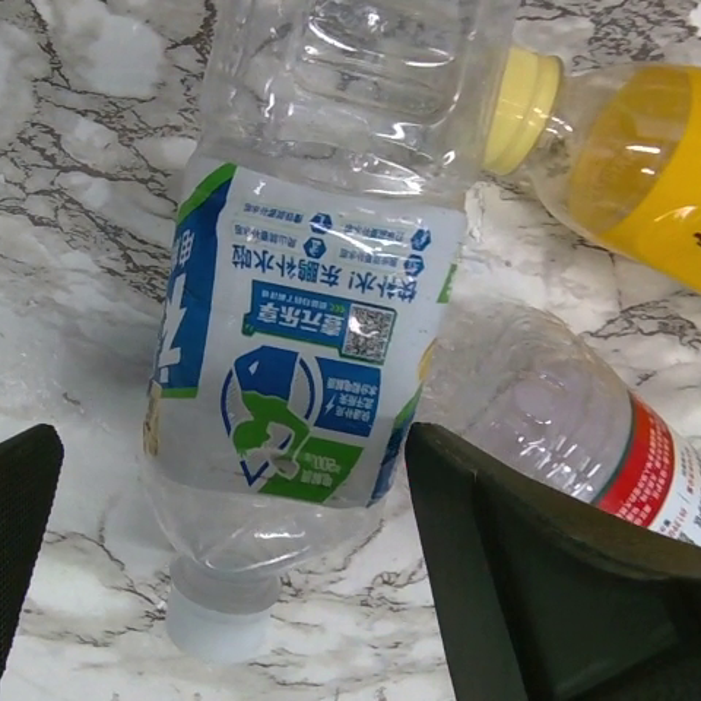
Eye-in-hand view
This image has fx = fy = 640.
Which way sideways should the red label move so that it sits halfway across the photo horizontally? Answer: left
Which lateral direction should the yellow bottle be displaced in so that it is horizontally centred in the frame, the camera remaining stationary? Answer: left
Answer up or down. In the frame, which way is the red label from the yellow bottle? Answer: down
Does a forward translation of 2.1 centimeters leave the gripper's fingertips short of the point level with the yellow bottle? True or false? Answer: True
